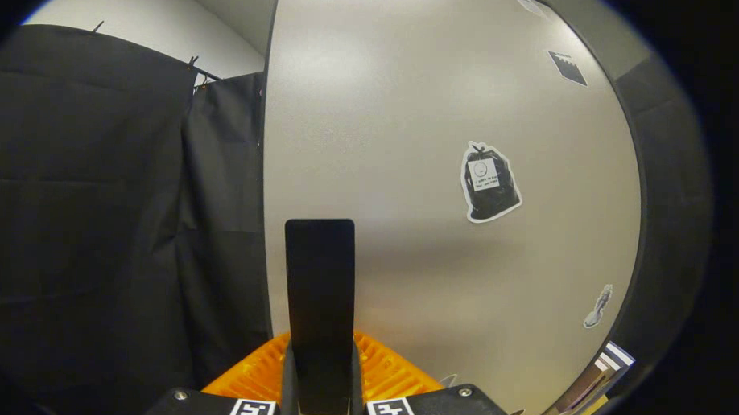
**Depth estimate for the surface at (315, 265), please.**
Roughly 12 centimeters

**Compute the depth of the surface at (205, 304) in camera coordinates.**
Roughly 76 centimeters

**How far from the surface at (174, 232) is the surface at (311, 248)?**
Roughly 98 centimeters

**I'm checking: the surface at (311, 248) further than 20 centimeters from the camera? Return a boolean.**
False

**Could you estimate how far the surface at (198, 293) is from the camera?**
Roughly 76 centimeters

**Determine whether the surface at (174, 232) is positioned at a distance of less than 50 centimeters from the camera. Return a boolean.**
False

